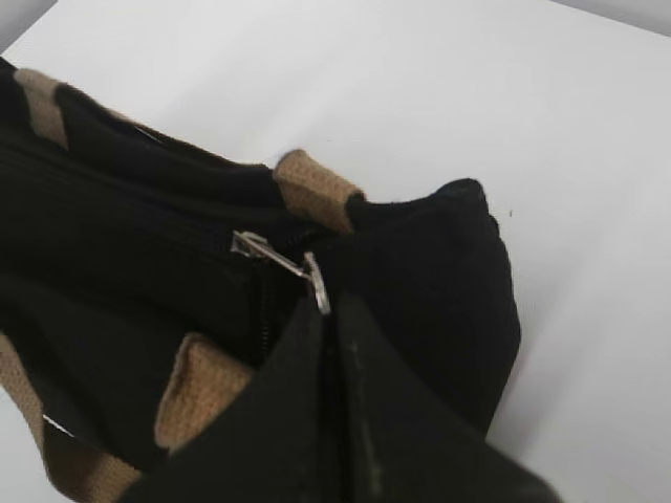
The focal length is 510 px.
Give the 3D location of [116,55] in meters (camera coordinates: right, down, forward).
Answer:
(-0.207, -0.167, 0.487)

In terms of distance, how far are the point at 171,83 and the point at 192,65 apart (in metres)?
0.02

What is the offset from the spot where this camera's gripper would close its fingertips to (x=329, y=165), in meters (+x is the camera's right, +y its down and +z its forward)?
(-0.005, -0.073, 0.242)

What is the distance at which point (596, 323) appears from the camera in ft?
0.88

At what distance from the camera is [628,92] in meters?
0.32

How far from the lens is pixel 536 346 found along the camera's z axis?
0.892ft

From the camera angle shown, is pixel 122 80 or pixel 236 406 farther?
pixel 122 80

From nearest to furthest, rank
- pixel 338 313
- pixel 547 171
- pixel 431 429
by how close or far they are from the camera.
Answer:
1. pixel 431 429
2. pixel 338 313
3. pixel 547 171

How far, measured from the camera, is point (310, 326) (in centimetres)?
10.1

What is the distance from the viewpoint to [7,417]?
1.165 feet

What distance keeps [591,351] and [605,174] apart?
10.6 cm

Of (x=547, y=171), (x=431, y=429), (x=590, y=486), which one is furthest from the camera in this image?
(x=547, y=171)

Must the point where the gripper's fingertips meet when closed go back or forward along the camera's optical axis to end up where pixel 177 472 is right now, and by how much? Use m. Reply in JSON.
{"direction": "back", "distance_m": 0.062}

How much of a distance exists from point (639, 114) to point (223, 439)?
32.9cm

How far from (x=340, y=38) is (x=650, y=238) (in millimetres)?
267

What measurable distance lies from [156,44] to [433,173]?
301 mm

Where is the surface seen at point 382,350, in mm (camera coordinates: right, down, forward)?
(8, 21, 93)

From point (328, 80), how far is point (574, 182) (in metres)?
0.20

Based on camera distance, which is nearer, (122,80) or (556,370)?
(556,370)

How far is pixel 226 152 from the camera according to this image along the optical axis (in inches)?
15.60

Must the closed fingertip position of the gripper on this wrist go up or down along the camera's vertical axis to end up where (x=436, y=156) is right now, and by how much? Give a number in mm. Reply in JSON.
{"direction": "up", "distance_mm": 76}

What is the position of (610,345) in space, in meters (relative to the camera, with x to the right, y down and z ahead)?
(0.138, 0.057, 0.263)

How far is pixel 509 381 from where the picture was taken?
0.27 metres

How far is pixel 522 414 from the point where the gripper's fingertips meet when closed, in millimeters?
179

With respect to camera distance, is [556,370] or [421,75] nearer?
[556,370]

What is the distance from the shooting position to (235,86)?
42.5 cm

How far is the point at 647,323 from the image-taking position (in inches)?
10.36
